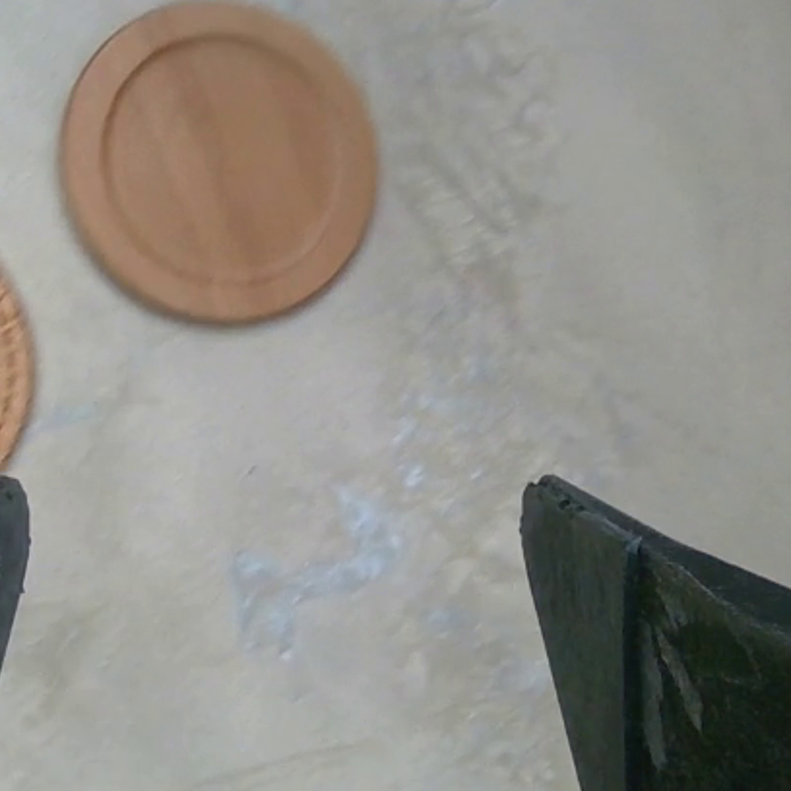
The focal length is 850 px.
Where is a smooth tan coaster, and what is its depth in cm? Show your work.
Pixel: (218, 136)
Opposite edges: (66, 110), (371, 212)
Size in the image = √((371 − 66)² + (212 − 110)²) = 322 px
Actual size ≈ 9.0 cm
Depth = focal length × actual size / size in the image = 850 × 9.0 / 322 = 23.8 cm
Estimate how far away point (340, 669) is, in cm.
26.2
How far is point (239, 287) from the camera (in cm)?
23.9
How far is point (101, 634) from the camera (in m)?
0.24
